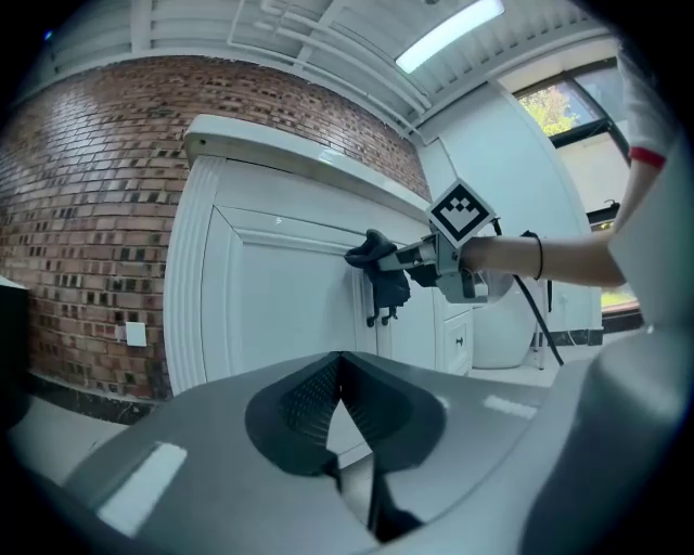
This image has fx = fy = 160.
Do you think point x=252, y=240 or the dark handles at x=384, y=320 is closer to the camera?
point x=252, y=240

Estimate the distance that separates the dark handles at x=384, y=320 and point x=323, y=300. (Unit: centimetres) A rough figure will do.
13

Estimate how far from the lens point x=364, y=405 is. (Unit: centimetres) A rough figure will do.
8

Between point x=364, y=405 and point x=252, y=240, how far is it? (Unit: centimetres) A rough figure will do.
22

